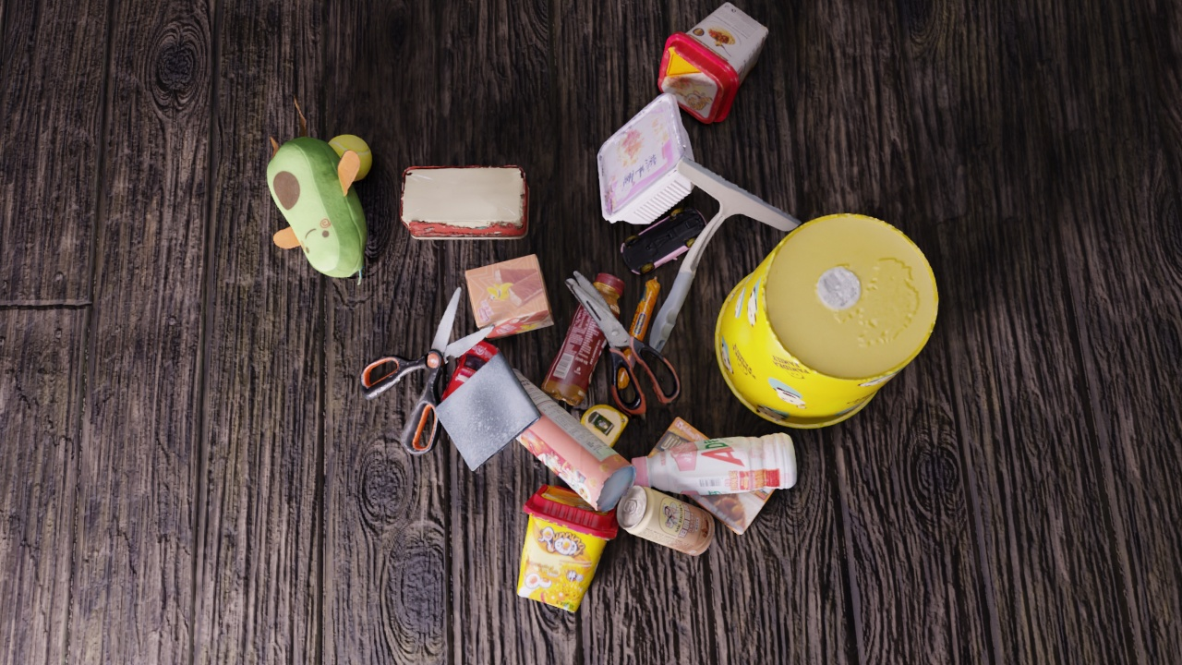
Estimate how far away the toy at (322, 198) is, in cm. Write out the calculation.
Edges: (320, 139), (320, 273)
Real span ≈ 17.7 cm
Span in the image = 273 - 139 = 134 px
Focal length ≈ 850 px
Depth = focal length × real span / span in the image = 850 × 17.7 / 134 = 112.3 cm
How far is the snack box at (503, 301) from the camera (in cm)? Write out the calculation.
Edges: (471, 307), (546, 288)
Real span ≈ 10.1 cm
Span in the image = √((546 - 471)² + (307 - 288)²) = 77 px
Depth = focal length × real span / span in the image = 850 × 10.1 / 77 = 111.5 cm
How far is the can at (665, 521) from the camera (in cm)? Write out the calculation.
Edges: (619, 502), (712, 539)
Real span ≈ 12.2 cm
Span in the image = √((712 - 619)² + (539 - 502)²) = 100 px
Depth = focal length × real span / span in the image = 850 × 12.2 / 100 = 103.7 cm
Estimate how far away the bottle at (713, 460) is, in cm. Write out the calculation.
Edges: (635, 475), (796, 461)
Real span ≈ 19.9 cm
Span in the image = √((796 - 635)² + (475 - 461)²) = 162 px
Depth = focal length × real span / span in the image = 850 × 19.9 / 162 = 104.4 cm
